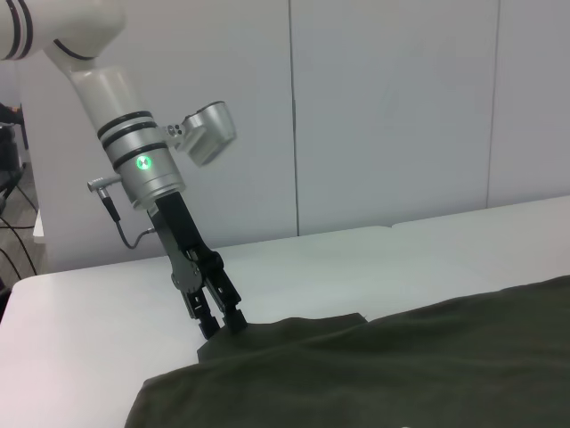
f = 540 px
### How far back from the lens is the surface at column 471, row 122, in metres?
1.000m

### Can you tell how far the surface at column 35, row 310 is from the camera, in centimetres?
69.0cm

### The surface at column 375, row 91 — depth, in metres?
0.924m

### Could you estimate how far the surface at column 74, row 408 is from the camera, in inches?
19.5in

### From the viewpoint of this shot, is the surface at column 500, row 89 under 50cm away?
No

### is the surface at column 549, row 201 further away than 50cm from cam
Yes

